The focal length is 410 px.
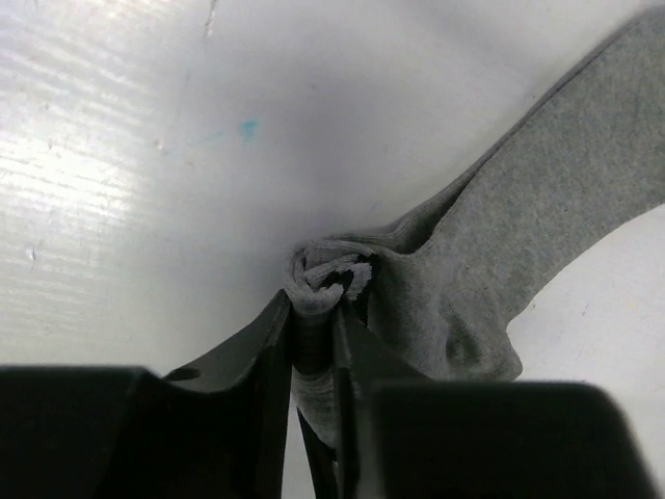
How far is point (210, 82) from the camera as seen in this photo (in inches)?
4.86

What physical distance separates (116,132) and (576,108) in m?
0.168

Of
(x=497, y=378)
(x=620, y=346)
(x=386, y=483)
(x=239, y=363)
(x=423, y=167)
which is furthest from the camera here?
(x=620, y=346)

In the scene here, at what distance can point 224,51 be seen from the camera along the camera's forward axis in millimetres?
121

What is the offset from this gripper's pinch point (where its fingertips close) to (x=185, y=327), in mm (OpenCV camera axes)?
(-51, 12, 8)

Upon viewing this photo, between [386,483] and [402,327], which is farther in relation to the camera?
[402,327]

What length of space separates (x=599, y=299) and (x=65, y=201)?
0.246 metres

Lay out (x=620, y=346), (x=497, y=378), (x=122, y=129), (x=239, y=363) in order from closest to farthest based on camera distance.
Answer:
(x=239, y=363) < (x=122, y=129) < (x=497, y=378) < (x=620, y=346)

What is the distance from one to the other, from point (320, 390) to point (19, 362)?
0.361 feet

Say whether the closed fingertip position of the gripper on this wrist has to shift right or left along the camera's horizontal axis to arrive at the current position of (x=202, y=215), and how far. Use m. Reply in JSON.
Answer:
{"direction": "left", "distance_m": 0.039}

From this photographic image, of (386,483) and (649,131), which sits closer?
(386,483)

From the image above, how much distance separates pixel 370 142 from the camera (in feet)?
0.475

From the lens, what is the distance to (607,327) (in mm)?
226

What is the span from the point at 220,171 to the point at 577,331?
20.4 cm

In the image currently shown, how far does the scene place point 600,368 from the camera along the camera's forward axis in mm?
240

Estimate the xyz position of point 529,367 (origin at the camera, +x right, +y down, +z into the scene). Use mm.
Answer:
(109, 64, 223)

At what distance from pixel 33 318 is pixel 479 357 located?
0.182 meters

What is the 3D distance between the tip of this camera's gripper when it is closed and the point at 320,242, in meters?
0.021

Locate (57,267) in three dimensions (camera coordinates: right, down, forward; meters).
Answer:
(-0.092, 0.005, 0.135)

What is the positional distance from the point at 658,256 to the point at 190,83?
0.780 ft

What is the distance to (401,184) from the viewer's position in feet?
0.508

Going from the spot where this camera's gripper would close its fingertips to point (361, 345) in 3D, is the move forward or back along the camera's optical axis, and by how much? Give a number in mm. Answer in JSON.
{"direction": "back", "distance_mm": 56}

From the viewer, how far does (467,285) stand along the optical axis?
6.90 inches

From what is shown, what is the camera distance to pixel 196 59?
0.120 metres

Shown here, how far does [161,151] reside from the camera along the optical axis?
5.05 inches

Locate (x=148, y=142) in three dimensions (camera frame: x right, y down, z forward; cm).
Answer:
(-5.7, -3.4, 12.6)

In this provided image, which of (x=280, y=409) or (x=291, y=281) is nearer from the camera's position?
(x=280, y=409)
